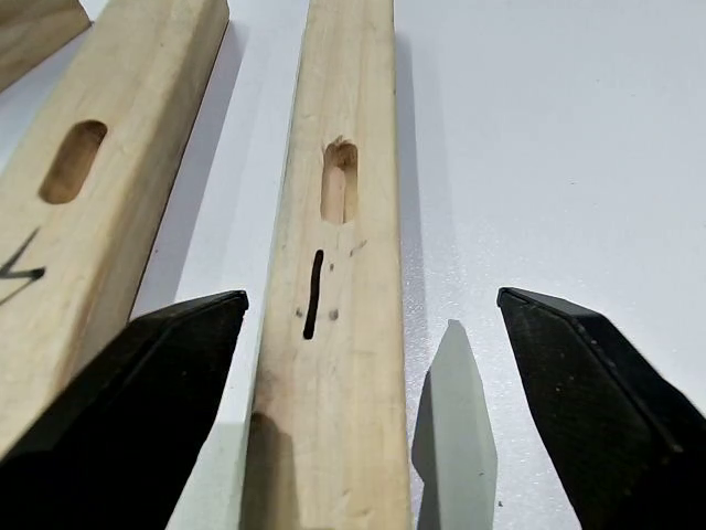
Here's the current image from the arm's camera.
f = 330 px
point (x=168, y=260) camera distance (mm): 133
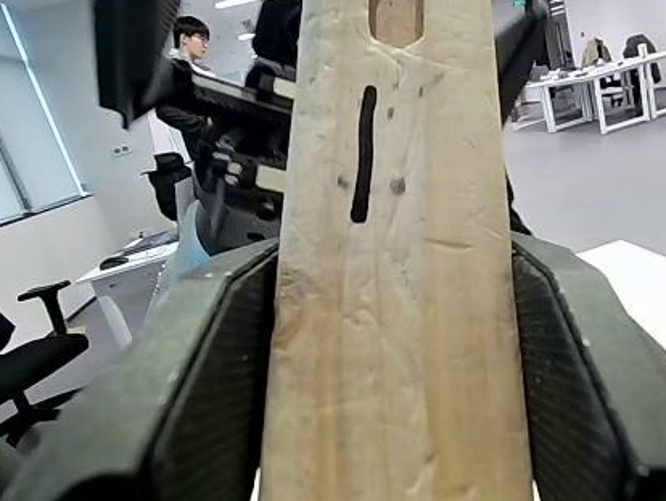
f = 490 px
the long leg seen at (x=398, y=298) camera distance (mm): 77
